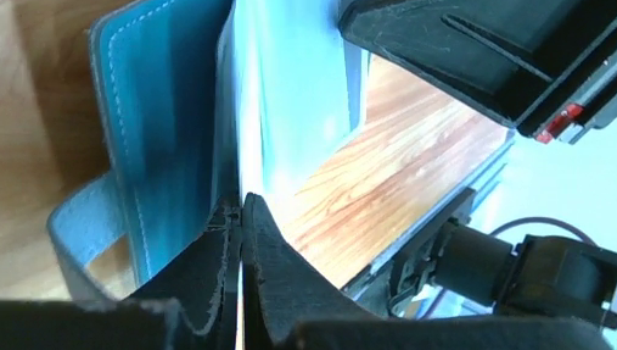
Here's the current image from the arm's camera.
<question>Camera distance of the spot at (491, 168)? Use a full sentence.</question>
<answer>From the viewpoint of this photo, the spot at (491, 168) is 26.5 inches away.</answer>
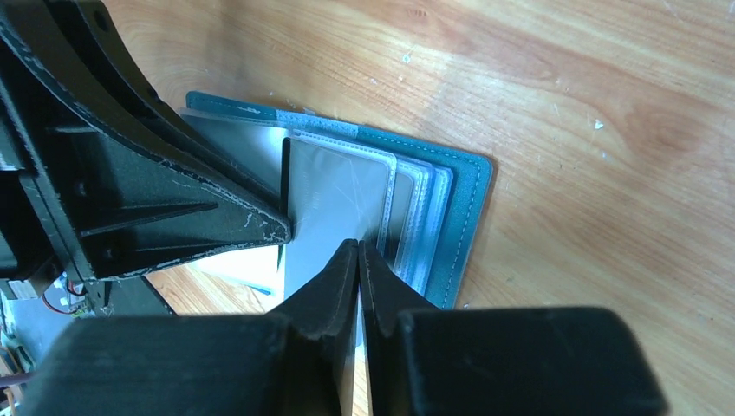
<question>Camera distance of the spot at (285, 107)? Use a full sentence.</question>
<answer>From the viewpoint of this photo, the spot at (285, 107) is 7.1 inches away.</answer>
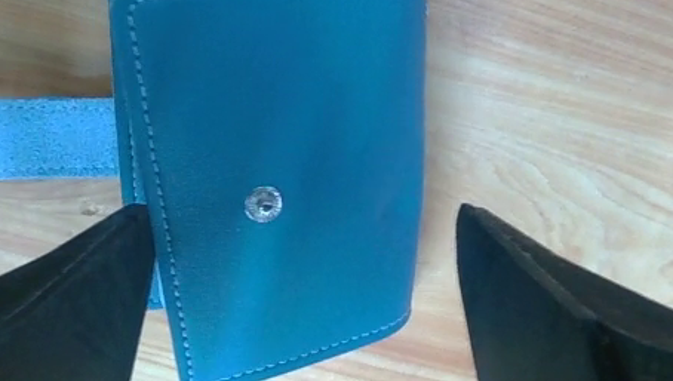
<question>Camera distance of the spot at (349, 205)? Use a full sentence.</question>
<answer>From the viewpoint of this photo, the spot at (349, 205) is 6.1 inches away.</answer>
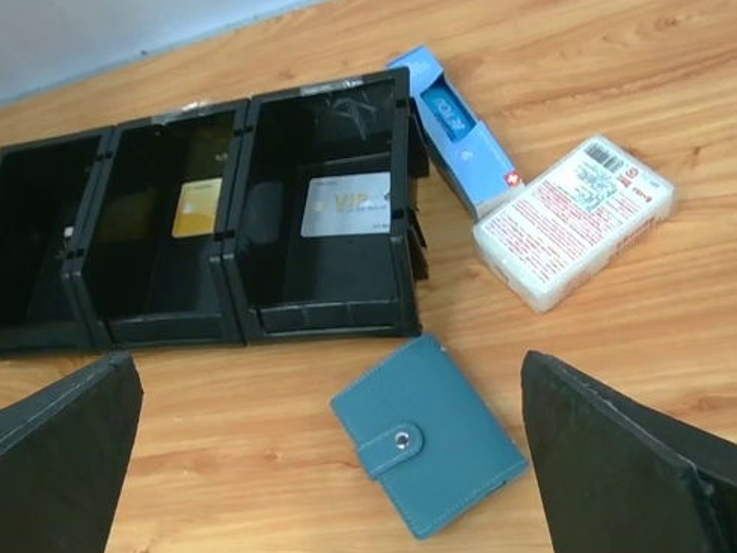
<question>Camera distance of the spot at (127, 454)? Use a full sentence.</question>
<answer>From the viewpoint of this photo, the spot at (127, 454) is 5.4 inches away.</answer>
